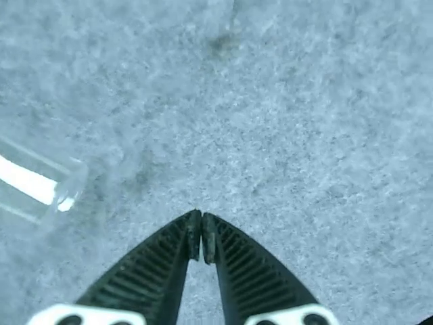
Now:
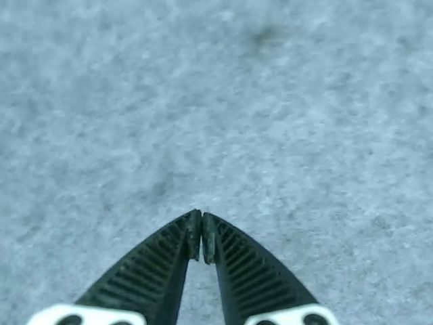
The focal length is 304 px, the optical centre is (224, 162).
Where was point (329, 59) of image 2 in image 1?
[275, 57]
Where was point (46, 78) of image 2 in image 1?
[43, 89]
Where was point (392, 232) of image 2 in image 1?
[345, 200]
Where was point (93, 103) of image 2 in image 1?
[83, 107]
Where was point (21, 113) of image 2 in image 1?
[24, 120]
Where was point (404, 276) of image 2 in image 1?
[360, 238]
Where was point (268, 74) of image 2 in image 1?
[227, 73]
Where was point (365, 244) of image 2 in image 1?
[323, 212]
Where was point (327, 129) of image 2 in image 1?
[280, 116]
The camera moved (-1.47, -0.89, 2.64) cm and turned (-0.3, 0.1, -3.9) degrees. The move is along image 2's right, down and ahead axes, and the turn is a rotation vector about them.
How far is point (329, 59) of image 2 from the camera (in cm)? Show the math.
Match in image 1: (275, 57)
Lens distortion: small
With the camera's turn undone = (275, 57) rotated by (0.3, -0.1, 3.9) degrees = (282, 59)
Shift in x = 282 - 329 = -47 px
Pixels from centre = 282 - 224 = 58 px
Depth = (focal length * move right - pixels from centre * move ahead) / shift = (304 * (-1.47) - 58 * 2.64) / (-47) = (-446.88 - 153.12) / (-47) = -600 / (-47) = 12.8 cm
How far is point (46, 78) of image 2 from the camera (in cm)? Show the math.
Match in image 1: (43, 89)
Lens distortion: small
With the camera's turn undone = (43, 89) rotated by (0.3, -0.1, 3.9) degrees = (47, 75)
Shift in y = 75 - 78 = -3 px, too small to triangulate
Depth by eye ≈ 13.0 cm
